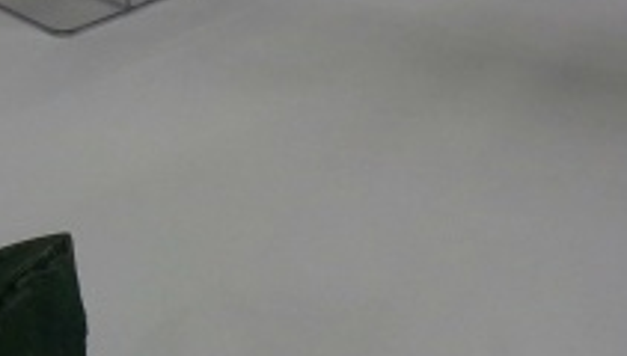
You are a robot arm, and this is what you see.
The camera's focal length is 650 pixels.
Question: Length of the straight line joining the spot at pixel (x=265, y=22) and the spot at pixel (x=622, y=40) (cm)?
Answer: About 22.3 cm.

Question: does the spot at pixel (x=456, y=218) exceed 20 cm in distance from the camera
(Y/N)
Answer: Y

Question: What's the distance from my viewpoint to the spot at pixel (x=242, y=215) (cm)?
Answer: 22.7 cm from the camera.

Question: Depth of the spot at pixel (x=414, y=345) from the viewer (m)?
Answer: The depth is 0.190 m.

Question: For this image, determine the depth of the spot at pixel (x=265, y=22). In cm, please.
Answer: It's about 35.3 cm away.

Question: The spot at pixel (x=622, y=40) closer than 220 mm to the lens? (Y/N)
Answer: N

